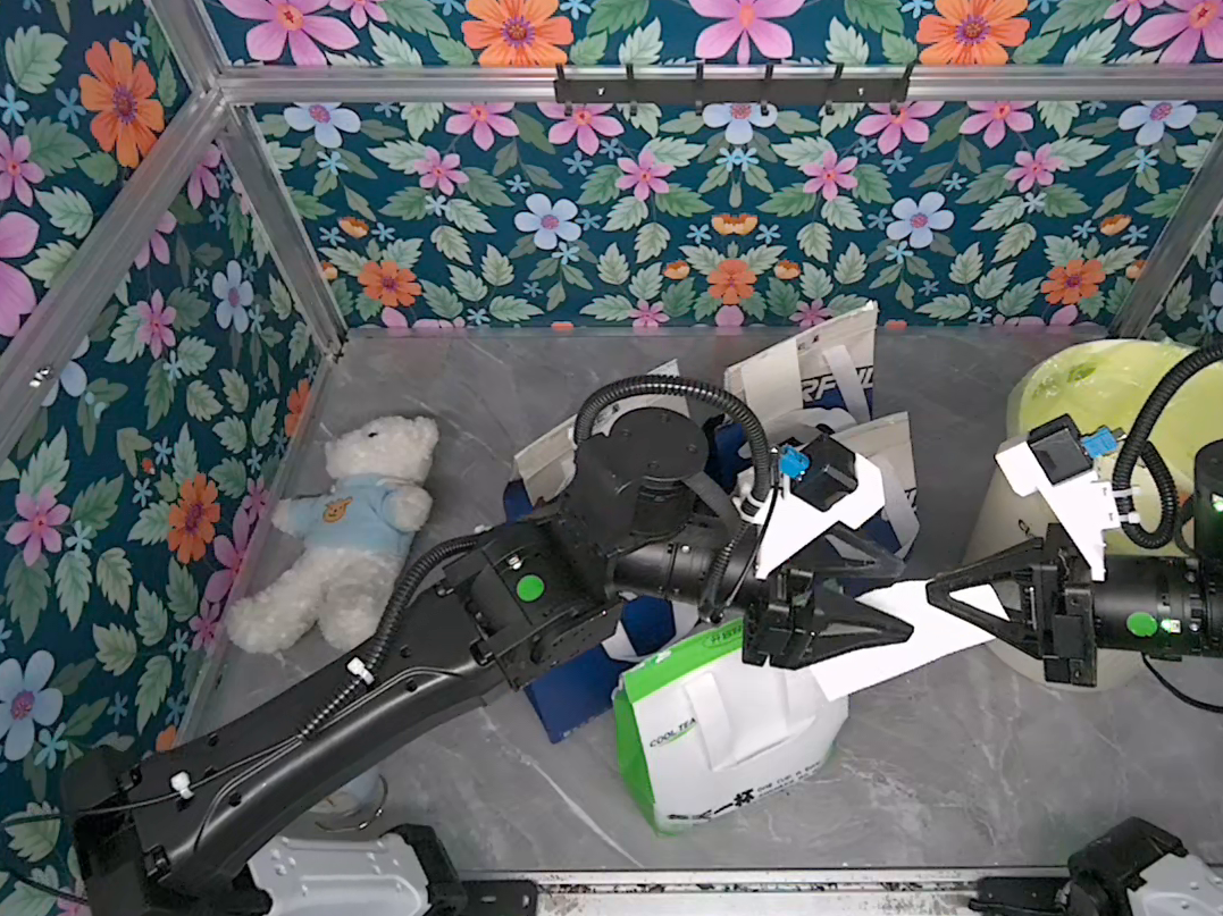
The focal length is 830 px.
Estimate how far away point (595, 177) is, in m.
1.06
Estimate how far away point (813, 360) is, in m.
0.91
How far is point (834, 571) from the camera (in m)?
0.57
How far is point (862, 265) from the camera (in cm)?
118.3
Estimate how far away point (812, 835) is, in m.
0.81
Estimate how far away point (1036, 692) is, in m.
0.89
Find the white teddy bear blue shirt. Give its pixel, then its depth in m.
(352, 532), 0.942 m
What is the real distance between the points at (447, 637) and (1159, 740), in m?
0.77
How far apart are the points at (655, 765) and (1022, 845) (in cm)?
38.6
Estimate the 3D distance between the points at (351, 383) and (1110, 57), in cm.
104.6
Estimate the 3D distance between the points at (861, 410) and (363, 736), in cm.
66.7
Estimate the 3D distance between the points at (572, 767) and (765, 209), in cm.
71.7
